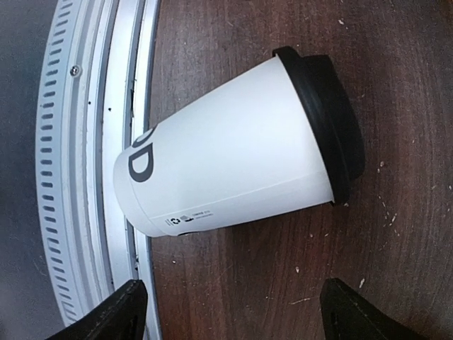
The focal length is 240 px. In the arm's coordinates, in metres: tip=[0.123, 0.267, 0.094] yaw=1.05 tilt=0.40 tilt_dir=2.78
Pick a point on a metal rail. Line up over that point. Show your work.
Metal rail: pixel (85, 142)
Where the gripper would land: (241, 237)
Error right in the image ≈ -0.130 m
Error up in the image ≈ 0.078 m
Image right, in the arm's axes = (cos(yaw), sin(yaw)) = (cos(1.05), sin(1.05)) = (0.498, 0.867)
Image up, in the arm's axes = (-sin(yaw), cos(yaw)) = (-0.867, 0.498)
Move = error right × image right + error up × image up = -0.130 × (0.498, 0.867) + 0.078 × (-0.867, 0.498) = (-0.132, -0.074) m
Target = tip + move = (0.123, 0.267) + (-0.132, -0.074) = (-0.009, 0.193) m
Distance to move = √((-0.132)² + (-0.074)²) = 0.151 m
Lined up to begin with (within 0.02 m)? 0.151 ≥ 0.02, so no
